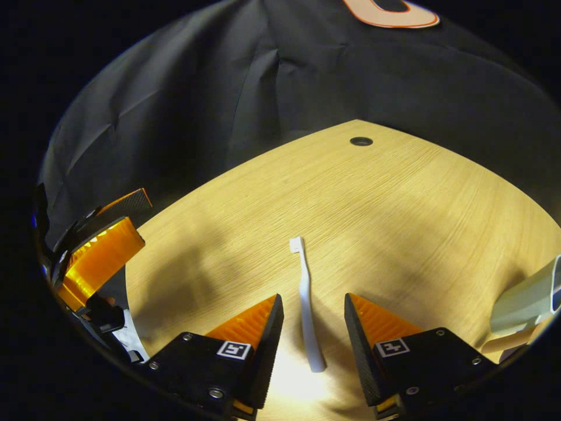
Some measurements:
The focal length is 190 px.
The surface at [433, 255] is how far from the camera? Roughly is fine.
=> 6 inches.
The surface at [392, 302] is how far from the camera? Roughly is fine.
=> 5 inches.
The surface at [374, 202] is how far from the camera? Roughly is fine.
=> 9 inches.
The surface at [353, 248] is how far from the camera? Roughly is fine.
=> 8 inches.
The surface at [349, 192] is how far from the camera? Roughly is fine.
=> 10 inches.
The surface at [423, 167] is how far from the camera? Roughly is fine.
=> 10 inches.
